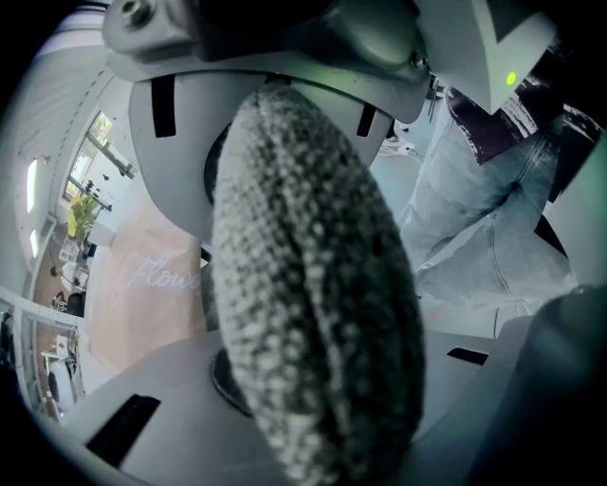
Q1. Where along the depth axis is the point at column 411, row 163, counting from the camera?
A. 134.5 inches
B. 41.1 inches
C. 74.4 inches
A1. B

Q2. How far are the point at column 420, row 163 and the point at column 411, row 163 from each other?
A. 2.2 inches
B. 1.3 inches
C. 3.9 inches
A2. C

Q3. Estimate the distance between the camera and the point at column 420, row 163.
A. 58.8 inches
B. 40.1 inches
A3. B

Q4. How far off is the point at column 392, row 155 from whoever took this picture?
A. 44.8 inches
B. 23.0 inches
A4. A

